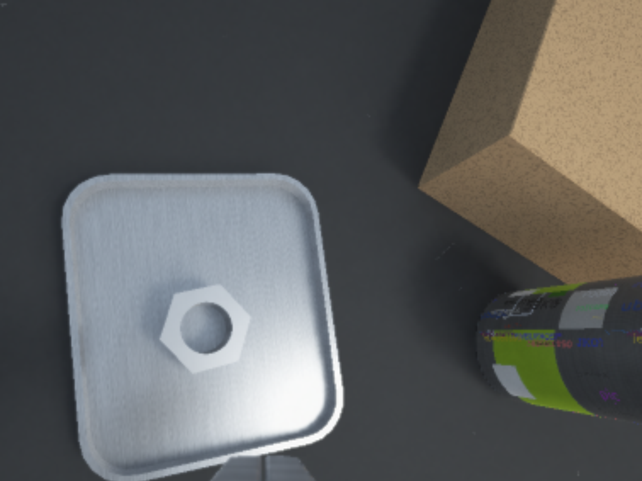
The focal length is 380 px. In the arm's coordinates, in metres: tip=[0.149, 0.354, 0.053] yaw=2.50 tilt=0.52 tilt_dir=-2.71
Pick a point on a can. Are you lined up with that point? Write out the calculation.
Can: pixel (603, 349)
Where the gripper would land: (209, 394)
Gap right in the picture ≈ 0.172 m
Gap up in the picture ≈ 0.027 m
Picture right, in the arm's axes = (cos(yaw), sin(yaw)) = (cos(2.50), sin(2.50)) = (-0.801, 0.598)
Picture up, in the arm's axes = (-sin(yaw), cos(yaw)) = (-0.598, -0.801)
Move = gap right * picture right + gap up * picture up = 0.172 * (-0.801, 0.598) + 0.027 * (-0.598, -0.801) = (-0.154, 0.081) m
Target = tip + move = (0.149, 0.354) + (-0.154, 0.081) = (-0.005, 0.435) m
Length of the move = sqrt((-0.154)^2 + 0.081^2) = 0.174 m
Lined up (within 0.02 m)? 0.174 >= 0.02, so no
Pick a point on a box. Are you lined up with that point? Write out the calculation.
Box: pixel (585, 121)
Where the gripper would land: (209, 394)
Gap right in the picture ≈ 0.186 m
Gap up in the picture ≈ 0.147 m
Picture right, in the arm's axes = (cos(yaw), sin(yaw)) = (cos(2.50), sin(2.50)) = (-0.801, 0.598)
Picture up, in the arm's axes = (-sin(yaw), cos(yaw)) = (-0.598, -0.801)
Move = gap right * picture right + gap up * picture up = 0.186 * (-0.801, 0.598) + 0.147 * (-0.598, -0.801) = (-0.237, -0.007) m
Target = tip + move = (0.149, 0.354) + (-0.237, -0.007) = (-0.088, 0.347) m
Length of the move = sqrt((-0.237)^2 + (-0.007)^2) = 0.237 m
Lined up (within 0.02 m)? 0.237 >= 0.02, so no
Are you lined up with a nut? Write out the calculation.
Nut: pixel (233, 340)
Where the gripper would land: (209, 394)
Gap right in the picture ≈ 0.008 m
Gap up in the picture ≈ 0.028 m
Picture right, in the arm's axes = (cos(yaw), sin(yaw)) = (cos(2.50), sin(2.50)) = (-0.801, 0.598)
Picture up, in the arm's axes = (-sin(yaw), cos(yaw)) = (-0.598, -0.801)
Move = gap right * picture right + gap up * picture up = 0.008 * (-0.801, 0.598) + 0.028 * (-0.598, -0.801) = (-0.023, -0.018) m
Target = tip + move = (0.149, 0.354) + (-0.023, -0.018) = (0.126, 0.336) m
Length of the move = sqrt((-0.023)^2 + (-0.018)^2) = 0.029 m
Lined up (within 0.02 m)? 0.029 >= 0.02, so no
